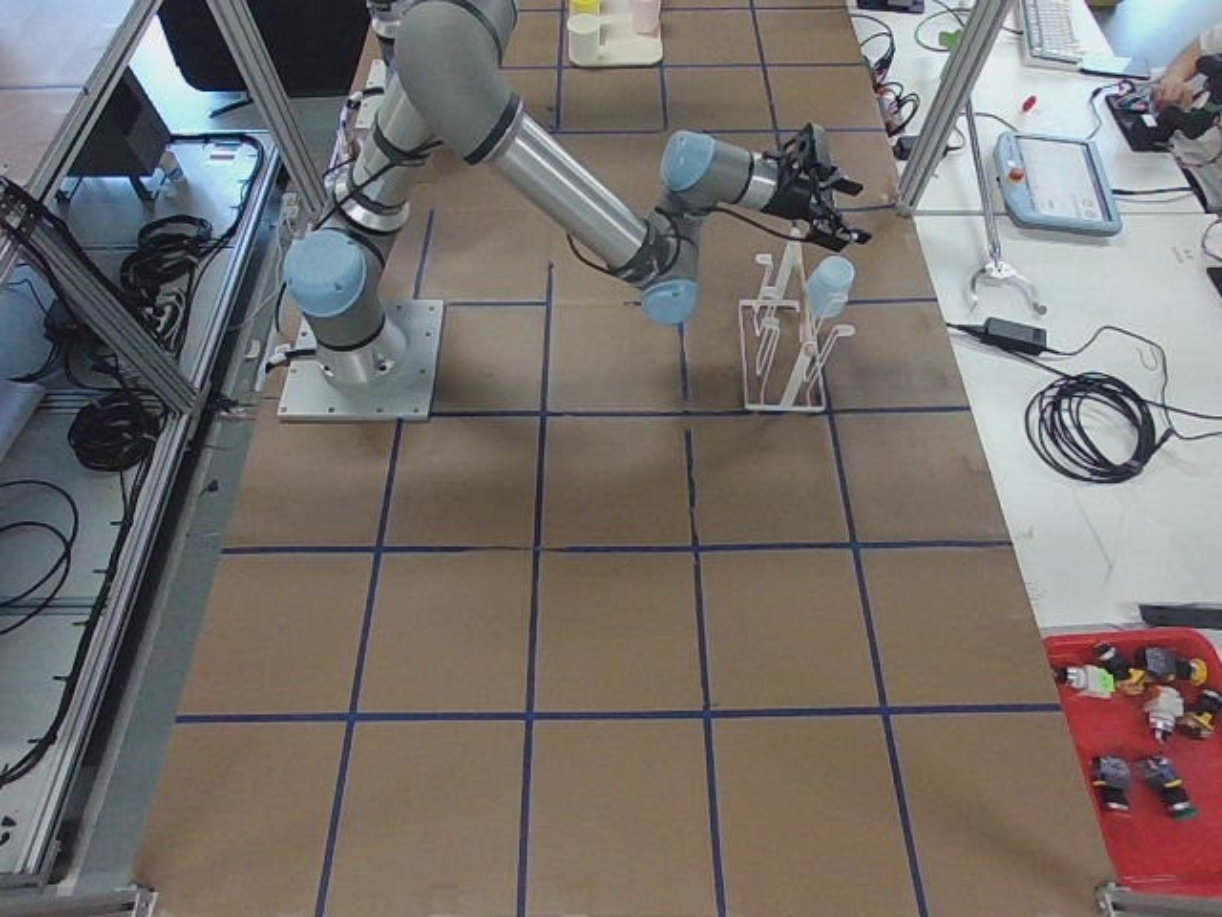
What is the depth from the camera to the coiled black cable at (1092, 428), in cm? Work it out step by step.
Edges: (1052, 382), (1133, 474)
Actual size ≈ 20.4 cm
Apparent size = sqrt((1133 - 1052)^2 + (474 - 382)^2) = 123 px
Focal length ≈ 700 px
Depth = focal length * actual size / apparent size = 700 * 20.4 / 123 = 116.1 cm
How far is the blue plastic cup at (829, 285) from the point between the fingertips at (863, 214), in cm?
11.5
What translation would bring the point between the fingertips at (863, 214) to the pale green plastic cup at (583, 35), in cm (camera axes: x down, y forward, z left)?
-58.4, 53.6, 44.3
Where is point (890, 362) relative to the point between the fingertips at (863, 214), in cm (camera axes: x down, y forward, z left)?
20.2, 16.3, -10.5
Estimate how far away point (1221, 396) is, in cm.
127.0
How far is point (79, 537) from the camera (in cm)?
177.9
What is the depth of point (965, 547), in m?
1.054
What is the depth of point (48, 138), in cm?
149.6
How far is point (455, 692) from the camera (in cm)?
96.0
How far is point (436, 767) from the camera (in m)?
0.916
